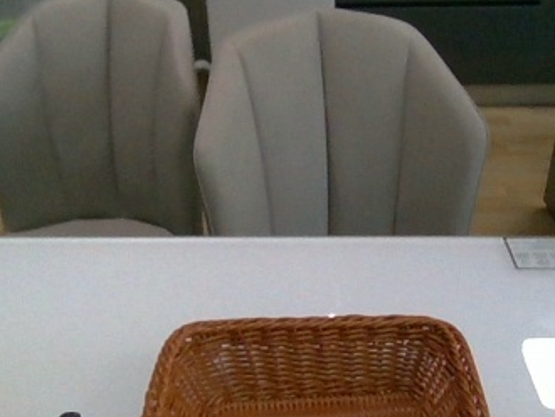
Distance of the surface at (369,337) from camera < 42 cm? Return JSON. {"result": false}
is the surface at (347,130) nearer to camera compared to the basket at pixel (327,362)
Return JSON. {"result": false}
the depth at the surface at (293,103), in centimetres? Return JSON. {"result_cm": 104}
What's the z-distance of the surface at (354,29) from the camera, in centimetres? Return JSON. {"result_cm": 104}
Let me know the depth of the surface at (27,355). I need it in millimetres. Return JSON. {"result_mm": 643}
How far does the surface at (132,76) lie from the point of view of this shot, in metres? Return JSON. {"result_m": 1.19}
